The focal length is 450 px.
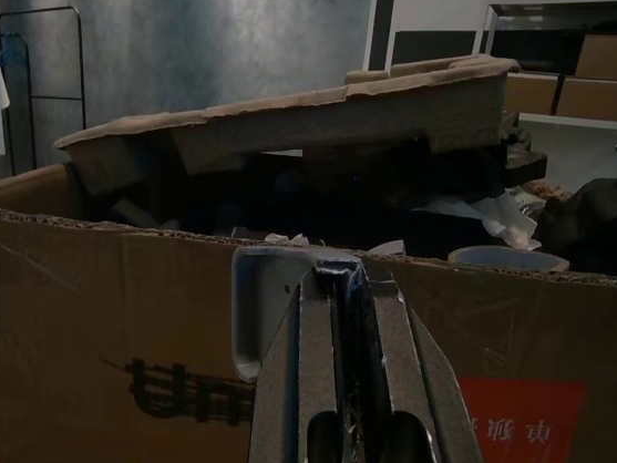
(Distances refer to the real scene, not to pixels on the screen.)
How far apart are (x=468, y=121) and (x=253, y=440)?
26.8 centimetres

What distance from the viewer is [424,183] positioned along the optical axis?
37.4 cm

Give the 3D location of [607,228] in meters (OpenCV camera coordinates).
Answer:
(0.175, -0.002, 0.263)

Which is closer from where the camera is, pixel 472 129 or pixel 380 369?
pixel 380 369

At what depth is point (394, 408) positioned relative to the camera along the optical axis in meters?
0.066

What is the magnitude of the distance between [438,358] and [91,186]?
0.340 m

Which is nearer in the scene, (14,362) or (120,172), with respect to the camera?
(14,362)

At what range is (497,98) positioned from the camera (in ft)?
0.914

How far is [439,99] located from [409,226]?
101 mm

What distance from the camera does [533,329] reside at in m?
0.225

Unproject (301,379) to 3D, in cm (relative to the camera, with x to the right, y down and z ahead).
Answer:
(-0.1, 2.3, 6.9)

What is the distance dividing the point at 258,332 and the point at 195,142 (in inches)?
8.85

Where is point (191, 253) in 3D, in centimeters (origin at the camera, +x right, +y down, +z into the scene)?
(-5.8, 1.1, 22.0)

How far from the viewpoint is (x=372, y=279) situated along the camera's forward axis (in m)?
0.091

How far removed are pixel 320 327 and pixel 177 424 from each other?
0.701 feet

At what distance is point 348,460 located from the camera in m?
0.081

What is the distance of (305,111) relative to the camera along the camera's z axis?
306 mm

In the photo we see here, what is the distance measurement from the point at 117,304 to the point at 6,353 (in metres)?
0.078

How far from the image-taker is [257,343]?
0.131 m

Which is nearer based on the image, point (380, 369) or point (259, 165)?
point (380, 369)

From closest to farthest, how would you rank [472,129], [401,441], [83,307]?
[401,441], [83,307], [472,129]

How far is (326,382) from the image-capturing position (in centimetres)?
6.8

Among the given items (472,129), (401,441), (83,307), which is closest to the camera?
(401,441)
